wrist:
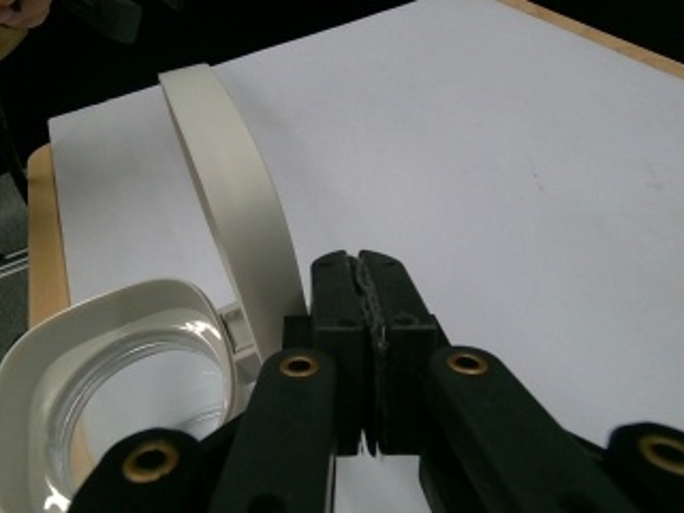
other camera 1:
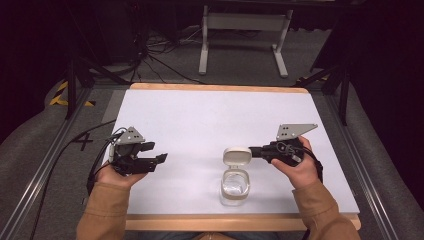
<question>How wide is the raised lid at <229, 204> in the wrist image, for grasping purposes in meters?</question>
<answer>0.014</answer>
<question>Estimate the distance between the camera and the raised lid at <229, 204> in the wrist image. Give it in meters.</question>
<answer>0.090</answer>
